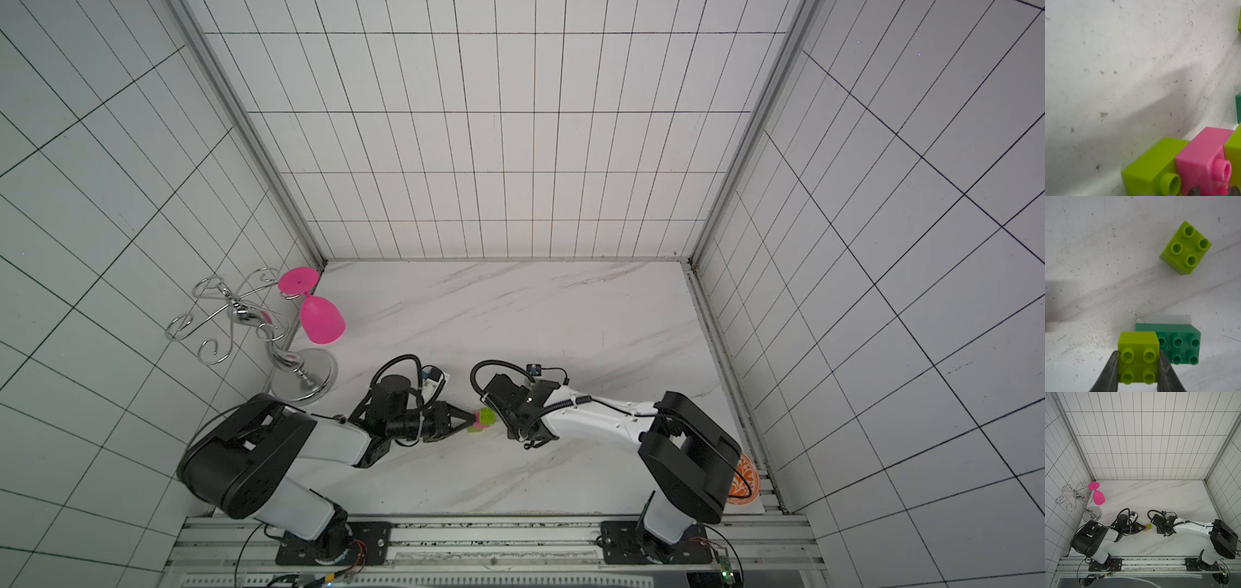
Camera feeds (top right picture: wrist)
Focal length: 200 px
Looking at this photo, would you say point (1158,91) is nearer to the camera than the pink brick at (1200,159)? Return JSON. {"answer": false}
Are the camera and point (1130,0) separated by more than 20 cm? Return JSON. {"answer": false}
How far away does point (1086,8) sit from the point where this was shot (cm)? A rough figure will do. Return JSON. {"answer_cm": 9}
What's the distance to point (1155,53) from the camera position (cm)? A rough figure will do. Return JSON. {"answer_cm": 11}
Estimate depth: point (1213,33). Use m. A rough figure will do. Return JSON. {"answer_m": 0.16}
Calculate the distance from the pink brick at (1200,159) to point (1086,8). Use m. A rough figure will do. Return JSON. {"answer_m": 0.08}
